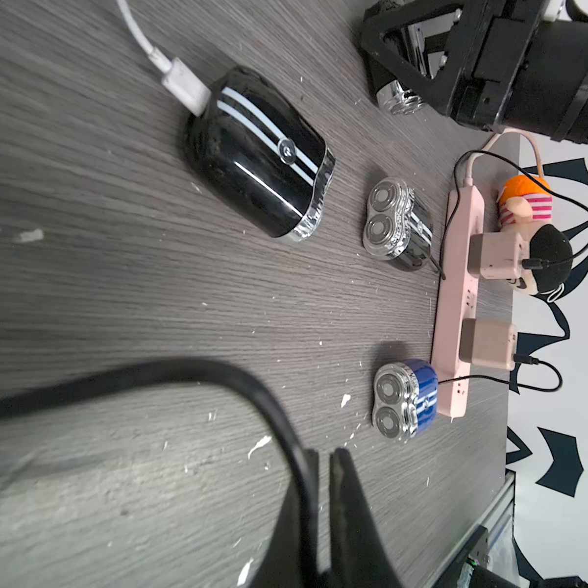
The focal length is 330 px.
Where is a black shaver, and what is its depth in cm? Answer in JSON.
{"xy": [258, 154], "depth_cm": 13.3}
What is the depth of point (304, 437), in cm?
20.3
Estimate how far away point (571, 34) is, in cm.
17.4
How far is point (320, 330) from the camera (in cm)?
21.3
